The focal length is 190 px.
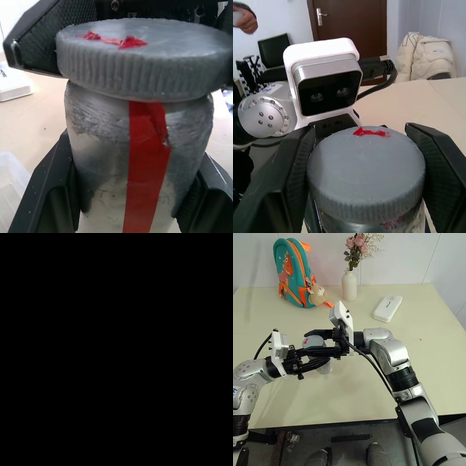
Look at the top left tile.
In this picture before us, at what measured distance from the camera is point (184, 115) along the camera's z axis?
0.182ft

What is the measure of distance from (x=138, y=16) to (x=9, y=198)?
235mm

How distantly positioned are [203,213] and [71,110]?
54 mm

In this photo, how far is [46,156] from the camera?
6.7 centimetres

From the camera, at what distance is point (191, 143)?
56mm

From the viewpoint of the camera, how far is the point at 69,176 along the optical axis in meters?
0.061

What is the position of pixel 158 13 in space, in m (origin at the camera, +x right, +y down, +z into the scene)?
(0.020, -0.050, 0.093)

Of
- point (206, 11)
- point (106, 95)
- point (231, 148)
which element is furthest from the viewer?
point (231, 148)

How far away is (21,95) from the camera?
415mm

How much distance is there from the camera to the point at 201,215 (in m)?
0.063

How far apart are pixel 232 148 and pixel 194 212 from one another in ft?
1.004

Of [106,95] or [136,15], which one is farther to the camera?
[136,15]

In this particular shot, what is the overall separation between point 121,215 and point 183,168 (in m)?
0.026

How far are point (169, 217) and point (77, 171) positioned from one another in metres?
0.037

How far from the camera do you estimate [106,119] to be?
54 millimetres

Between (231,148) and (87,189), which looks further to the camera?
(231,148)

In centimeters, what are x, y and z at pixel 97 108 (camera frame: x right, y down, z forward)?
(-0.5, -0.2, 5.4)

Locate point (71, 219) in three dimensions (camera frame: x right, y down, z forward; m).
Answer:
(-0.015, 0.035, 0.065)

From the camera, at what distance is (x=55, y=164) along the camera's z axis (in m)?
0.064

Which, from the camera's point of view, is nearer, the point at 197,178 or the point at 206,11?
the point at 197,178

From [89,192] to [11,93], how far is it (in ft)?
1.306

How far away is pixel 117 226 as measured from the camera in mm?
67

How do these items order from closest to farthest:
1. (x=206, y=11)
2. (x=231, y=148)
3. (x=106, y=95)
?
(x=106, y=95), (x=206, y=11), (x=231, y=148)
